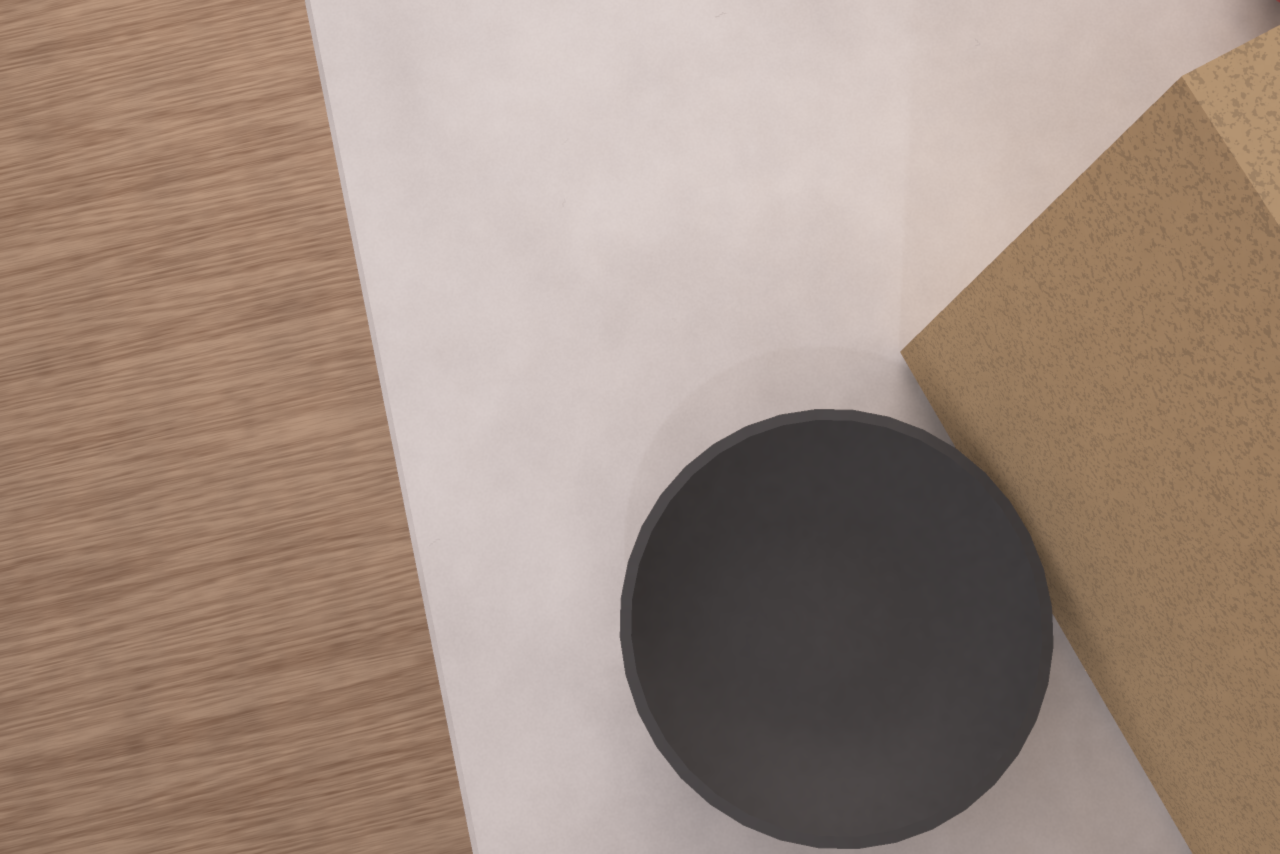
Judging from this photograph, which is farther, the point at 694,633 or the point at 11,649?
the point at 11,649

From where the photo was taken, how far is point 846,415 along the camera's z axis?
0.293 meters

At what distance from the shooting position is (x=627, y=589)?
0.937 ft

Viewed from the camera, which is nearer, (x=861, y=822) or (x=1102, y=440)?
(x=1102, y=440)

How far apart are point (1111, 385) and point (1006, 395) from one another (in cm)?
5.0

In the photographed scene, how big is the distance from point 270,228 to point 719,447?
0.831 meters

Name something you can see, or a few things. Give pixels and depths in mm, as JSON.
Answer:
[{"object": "bowl", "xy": [836, 629], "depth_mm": 306}]

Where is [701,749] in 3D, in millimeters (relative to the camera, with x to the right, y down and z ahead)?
(16, 85, 288)

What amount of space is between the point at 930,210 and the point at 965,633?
0.409ft

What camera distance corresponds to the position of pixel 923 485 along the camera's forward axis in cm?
30.2

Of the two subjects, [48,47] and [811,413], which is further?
[48,47]

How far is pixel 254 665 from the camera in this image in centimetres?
95.2

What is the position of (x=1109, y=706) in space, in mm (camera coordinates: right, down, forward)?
(129, 77, 302)

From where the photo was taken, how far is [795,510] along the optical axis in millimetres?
310

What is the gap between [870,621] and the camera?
306 millimetres

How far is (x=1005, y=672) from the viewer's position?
291mm

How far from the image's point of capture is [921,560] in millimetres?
308

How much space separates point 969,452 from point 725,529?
0.235 feet
